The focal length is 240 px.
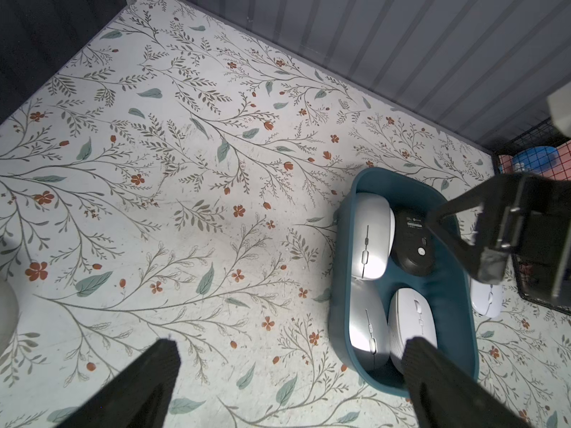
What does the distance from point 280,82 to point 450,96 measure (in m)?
0.353

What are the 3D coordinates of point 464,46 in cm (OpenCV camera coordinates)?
(31.1, -27.4, 41.4)

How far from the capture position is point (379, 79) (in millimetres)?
500

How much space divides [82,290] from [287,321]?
0.707 ft

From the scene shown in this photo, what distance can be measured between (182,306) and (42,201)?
0.608 feet

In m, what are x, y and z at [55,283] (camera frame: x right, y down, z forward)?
(-0.227, 0.064, 0.239)

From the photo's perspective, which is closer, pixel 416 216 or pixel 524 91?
pixel 416 216

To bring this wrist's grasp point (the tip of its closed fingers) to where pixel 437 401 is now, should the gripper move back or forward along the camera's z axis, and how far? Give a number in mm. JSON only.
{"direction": "back", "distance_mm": 20}

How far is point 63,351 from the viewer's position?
22.2cm

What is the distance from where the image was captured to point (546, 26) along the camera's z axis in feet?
1.201

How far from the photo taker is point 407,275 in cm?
34.9

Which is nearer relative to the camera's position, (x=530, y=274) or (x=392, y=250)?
(x=530, y=274)

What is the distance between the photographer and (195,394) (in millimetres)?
236

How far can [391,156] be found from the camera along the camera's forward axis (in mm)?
436

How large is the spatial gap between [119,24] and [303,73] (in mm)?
306

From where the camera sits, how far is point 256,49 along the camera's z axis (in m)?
0.443

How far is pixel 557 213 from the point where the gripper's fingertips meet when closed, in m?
0.166

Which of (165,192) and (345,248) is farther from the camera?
(165,192)

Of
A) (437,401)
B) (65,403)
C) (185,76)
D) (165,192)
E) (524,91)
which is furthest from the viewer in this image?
(524,91)

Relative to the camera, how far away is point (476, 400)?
62mm

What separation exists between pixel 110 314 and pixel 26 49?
1.152 ft

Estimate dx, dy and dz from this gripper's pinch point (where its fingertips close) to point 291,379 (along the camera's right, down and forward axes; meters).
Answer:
(0.006, 0.119, 0.168)

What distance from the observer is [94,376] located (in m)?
0.221

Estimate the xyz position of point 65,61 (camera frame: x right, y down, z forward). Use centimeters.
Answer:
(-34.2, -22.2, 37.5)

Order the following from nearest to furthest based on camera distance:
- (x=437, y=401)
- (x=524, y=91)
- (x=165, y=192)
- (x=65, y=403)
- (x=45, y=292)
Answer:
(x=437, y=401), (x=65, y=403), (x=45, y=292), (x=165, y=192), (x=524, y=91)

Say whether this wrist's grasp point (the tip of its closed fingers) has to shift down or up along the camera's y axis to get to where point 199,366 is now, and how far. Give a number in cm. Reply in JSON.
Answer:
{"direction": "down", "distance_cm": 9.5}

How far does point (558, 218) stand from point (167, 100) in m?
0.422
